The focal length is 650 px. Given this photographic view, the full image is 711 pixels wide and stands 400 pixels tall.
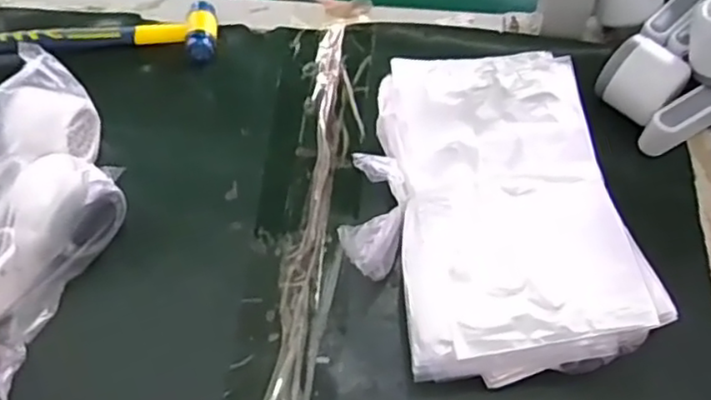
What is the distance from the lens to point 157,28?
0.584 metres

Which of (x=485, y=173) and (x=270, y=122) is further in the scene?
(x=270, y=122)

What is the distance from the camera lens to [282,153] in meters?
0.539

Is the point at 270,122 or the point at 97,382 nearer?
the point at 97,382

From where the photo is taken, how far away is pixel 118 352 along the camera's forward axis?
51.6cm

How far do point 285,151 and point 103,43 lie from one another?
186 millimetres

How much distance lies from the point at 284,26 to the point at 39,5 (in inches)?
9.19

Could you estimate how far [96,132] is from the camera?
1.756 feet

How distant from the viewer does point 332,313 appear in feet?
1.496

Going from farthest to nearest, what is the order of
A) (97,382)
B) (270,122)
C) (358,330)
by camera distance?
(270,122) > (97,382) > (358,330)

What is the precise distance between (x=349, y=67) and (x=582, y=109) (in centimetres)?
19.8

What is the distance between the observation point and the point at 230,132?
0.558 metres

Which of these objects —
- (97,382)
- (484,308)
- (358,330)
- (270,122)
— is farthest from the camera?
(270,122)

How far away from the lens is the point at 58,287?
0.470m

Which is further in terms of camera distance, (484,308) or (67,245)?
(67,245)

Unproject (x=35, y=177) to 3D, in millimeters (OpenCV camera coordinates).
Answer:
(-222, -15, 475)

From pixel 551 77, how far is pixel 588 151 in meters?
0.067

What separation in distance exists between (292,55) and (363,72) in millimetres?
70

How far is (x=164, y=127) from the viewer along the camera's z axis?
557mm

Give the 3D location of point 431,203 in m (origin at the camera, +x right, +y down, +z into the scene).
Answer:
(0.052, 0.003, 0.439)

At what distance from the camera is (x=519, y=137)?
0.471 m

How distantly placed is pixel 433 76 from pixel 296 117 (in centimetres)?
12.9

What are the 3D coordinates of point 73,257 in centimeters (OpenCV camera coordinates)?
(-19.6, 4.1, 47.1)
